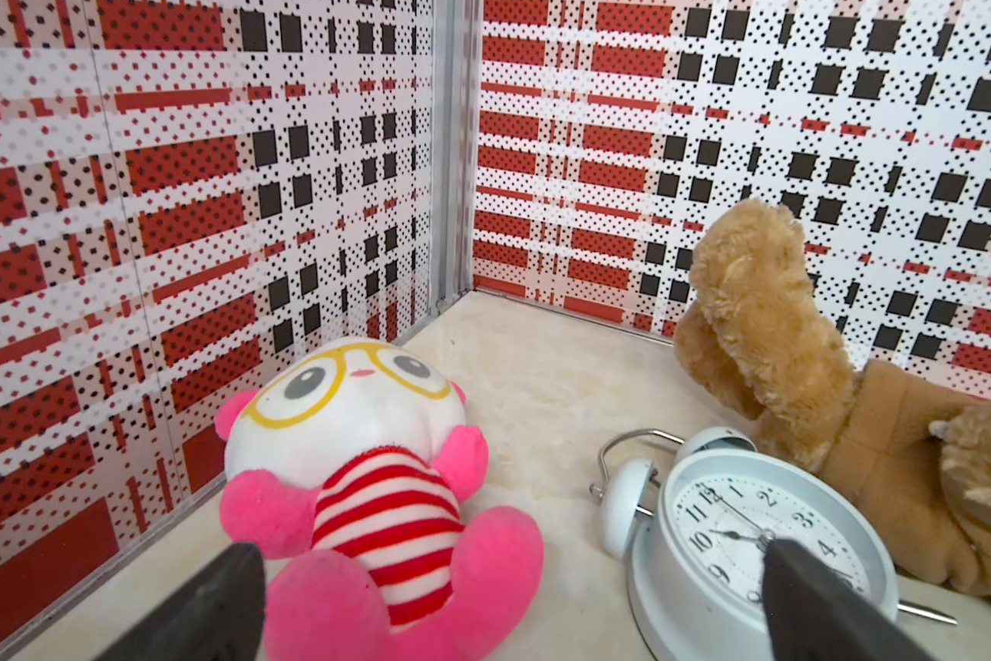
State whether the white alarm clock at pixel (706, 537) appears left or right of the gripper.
Right.
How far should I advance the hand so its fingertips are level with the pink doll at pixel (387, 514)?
89 mm.
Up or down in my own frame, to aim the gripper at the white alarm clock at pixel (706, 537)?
Down.
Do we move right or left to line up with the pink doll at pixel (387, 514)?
Left.
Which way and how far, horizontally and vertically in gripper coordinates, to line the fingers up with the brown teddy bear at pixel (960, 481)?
Right: 192 mm and down: 85 mm.
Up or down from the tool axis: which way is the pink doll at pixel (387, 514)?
Down.
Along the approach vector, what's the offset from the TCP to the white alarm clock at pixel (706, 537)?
105 mm.
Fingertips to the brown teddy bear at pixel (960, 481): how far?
231 mm.
